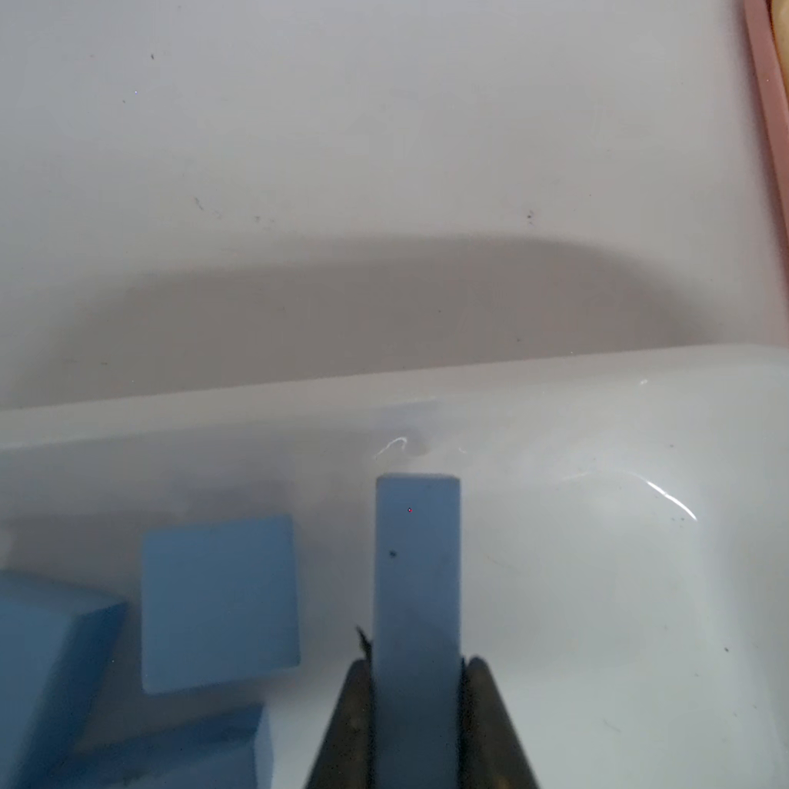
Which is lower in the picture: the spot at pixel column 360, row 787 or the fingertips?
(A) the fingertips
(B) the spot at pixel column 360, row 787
(B)
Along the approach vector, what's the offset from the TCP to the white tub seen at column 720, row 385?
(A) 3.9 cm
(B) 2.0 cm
(A)
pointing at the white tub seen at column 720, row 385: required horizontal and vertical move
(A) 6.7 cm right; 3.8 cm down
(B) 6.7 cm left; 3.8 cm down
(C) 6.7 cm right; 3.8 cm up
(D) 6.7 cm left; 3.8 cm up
(C)
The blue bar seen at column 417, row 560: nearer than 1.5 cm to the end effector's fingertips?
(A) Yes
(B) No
(B)
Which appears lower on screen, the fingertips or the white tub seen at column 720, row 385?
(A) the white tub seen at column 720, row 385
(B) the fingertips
(B)
